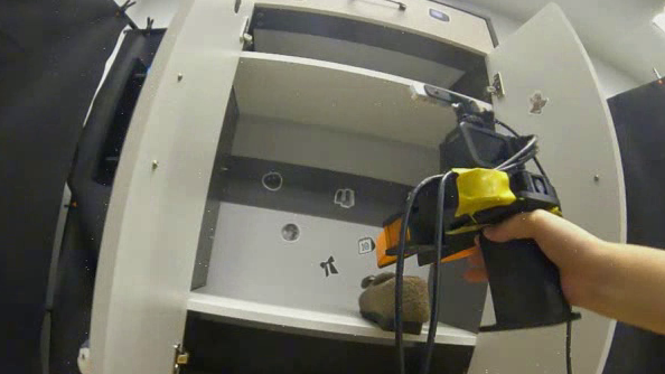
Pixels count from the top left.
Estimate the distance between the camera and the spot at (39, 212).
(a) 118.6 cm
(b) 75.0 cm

(b)

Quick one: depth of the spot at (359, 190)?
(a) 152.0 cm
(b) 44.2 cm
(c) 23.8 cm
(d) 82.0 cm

(d)

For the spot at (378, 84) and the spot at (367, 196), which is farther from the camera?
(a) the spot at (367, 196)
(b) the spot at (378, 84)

(a)

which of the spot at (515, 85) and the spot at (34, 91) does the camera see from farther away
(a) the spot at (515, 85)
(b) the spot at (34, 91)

(b)

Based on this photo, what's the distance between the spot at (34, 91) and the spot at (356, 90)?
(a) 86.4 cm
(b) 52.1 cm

(a)

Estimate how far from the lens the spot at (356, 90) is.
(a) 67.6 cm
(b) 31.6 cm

(a)

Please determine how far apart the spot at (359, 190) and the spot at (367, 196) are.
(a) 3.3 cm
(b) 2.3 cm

(b)

